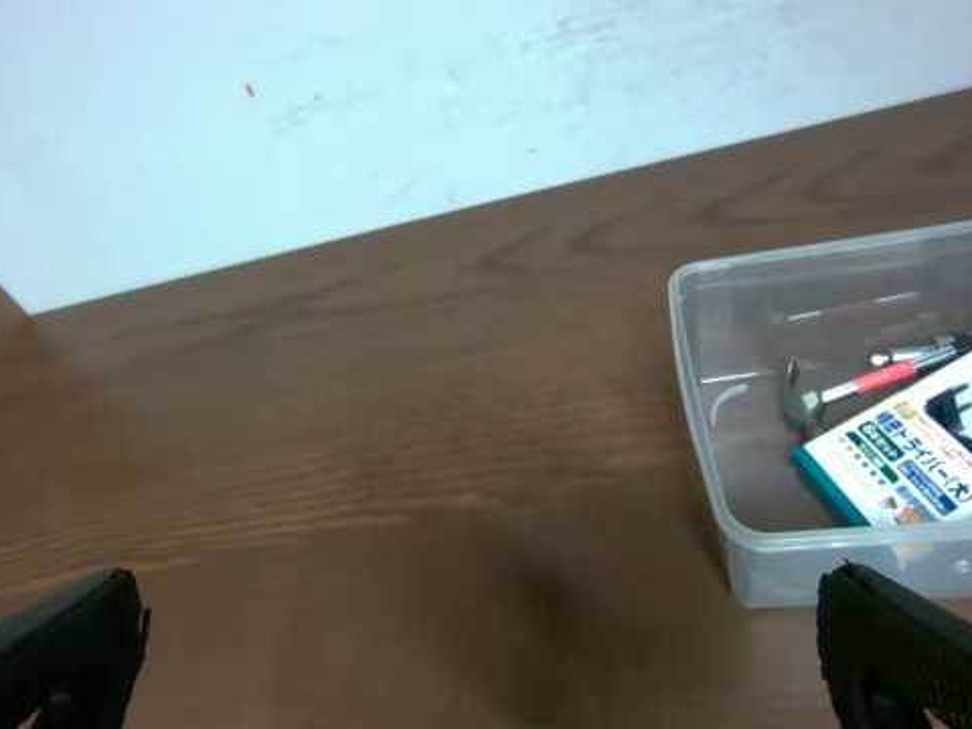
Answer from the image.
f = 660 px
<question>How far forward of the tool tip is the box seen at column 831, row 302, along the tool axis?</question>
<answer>~0.309 metres</answer>
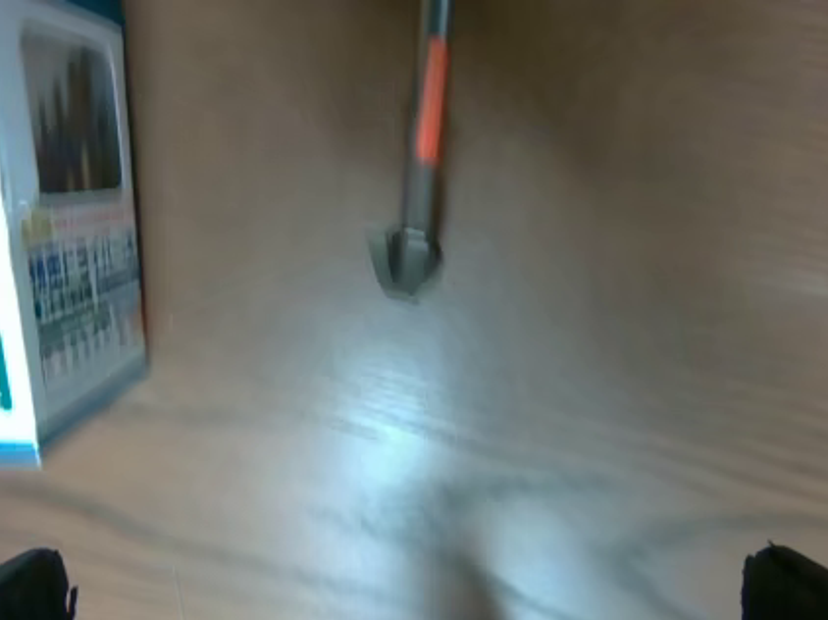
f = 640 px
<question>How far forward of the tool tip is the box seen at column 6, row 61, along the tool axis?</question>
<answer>~0.108 metres</answer>
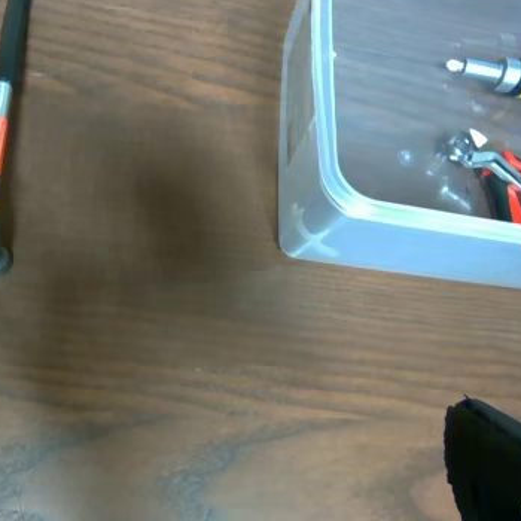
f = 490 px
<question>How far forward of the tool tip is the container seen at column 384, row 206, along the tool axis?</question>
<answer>~0.105 metres</answer>
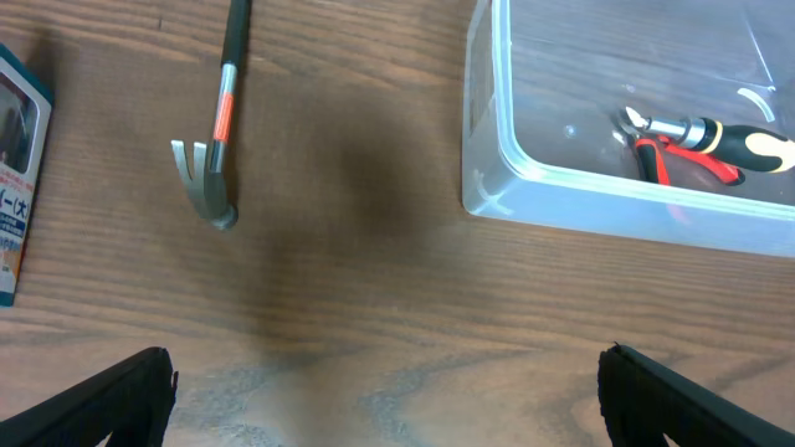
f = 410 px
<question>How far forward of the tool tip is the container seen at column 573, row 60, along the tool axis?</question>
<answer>~0.290 metres</answer>
